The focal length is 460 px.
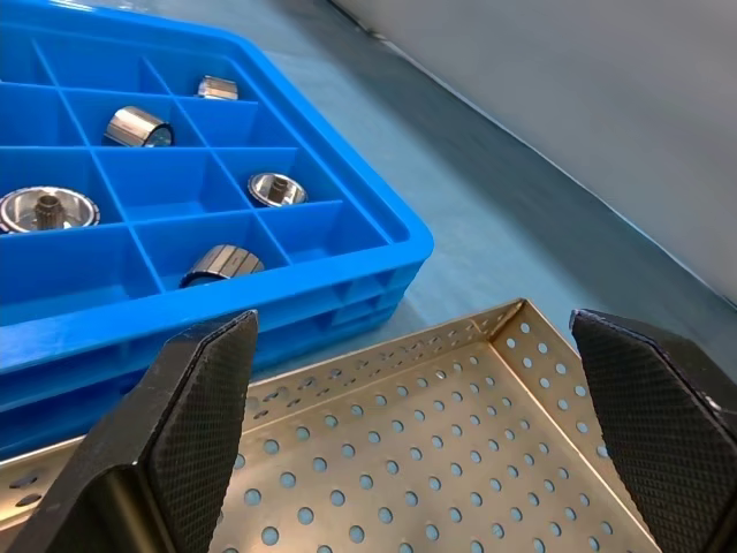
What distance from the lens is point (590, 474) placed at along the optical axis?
223 mm

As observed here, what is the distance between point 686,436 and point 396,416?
145 millimetres

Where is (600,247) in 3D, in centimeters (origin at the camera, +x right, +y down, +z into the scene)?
(23.0, -2.8, 43.0)

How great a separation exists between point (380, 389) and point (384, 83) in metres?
0.437

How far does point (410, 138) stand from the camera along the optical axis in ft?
1.462

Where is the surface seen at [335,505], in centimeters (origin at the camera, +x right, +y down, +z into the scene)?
(-0.9, 8.4, 16.5)

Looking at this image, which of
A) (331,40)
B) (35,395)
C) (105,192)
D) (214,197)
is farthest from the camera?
(331,40)

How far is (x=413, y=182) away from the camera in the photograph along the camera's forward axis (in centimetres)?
37.9

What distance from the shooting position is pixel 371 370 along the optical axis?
0.636 ft

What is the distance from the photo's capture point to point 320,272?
0.169 metres

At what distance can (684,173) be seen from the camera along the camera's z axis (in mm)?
452

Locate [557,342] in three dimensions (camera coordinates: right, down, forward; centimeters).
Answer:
(10.6, 3.6, 24.3)

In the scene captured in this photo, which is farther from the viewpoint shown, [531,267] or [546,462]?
[531,267]

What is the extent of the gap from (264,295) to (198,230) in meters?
0.062

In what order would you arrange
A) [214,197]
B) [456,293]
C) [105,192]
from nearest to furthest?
[105,192] → [214,197] → [456,293]

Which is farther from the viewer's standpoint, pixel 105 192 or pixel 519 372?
pixel 519 372

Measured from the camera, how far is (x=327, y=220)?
24.2cm

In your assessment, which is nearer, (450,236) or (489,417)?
(489,417)

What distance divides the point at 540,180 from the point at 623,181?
93 mm

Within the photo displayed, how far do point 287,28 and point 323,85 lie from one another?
0.501 ft

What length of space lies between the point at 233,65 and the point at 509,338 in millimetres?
250

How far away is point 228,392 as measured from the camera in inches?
3.14

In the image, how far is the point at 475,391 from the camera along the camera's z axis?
233 millimetres
